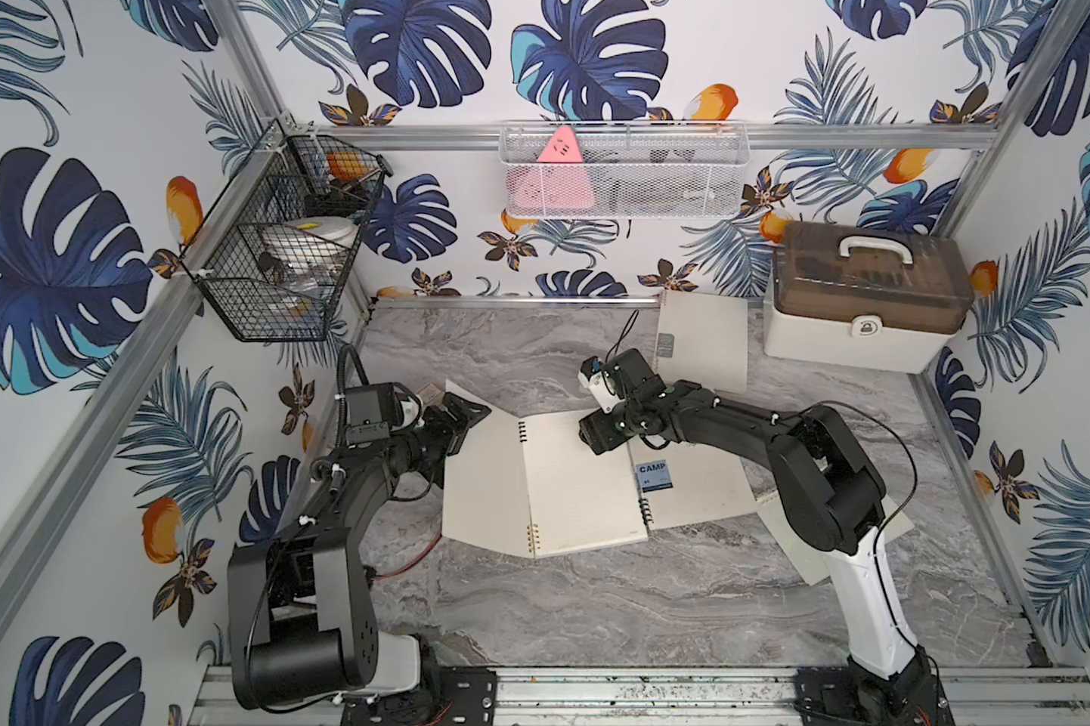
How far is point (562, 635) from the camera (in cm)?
81.9
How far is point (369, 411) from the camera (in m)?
0.716
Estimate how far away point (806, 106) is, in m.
0.925
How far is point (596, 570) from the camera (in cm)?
87.9
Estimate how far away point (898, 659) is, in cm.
64.5
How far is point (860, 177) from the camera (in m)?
1.035
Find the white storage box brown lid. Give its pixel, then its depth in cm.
(866, 295), 98.2 cm
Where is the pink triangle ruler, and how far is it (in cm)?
(560, 181), 88.7 cm
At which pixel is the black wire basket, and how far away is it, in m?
(275, 257), 0.837 m
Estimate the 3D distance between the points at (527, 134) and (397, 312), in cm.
51.8
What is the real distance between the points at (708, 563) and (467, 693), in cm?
39.4
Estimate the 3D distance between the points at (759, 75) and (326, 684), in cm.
95.4
